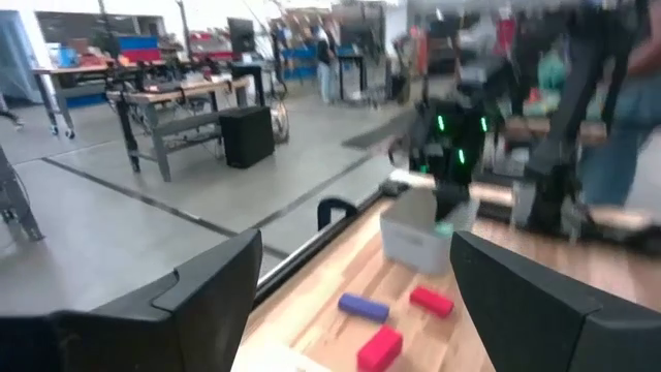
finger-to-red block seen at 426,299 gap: 18 in
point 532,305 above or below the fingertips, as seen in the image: below
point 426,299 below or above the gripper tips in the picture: below
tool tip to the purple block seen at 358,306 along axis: 12 in
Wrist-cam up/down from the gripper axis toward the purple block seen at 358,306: down
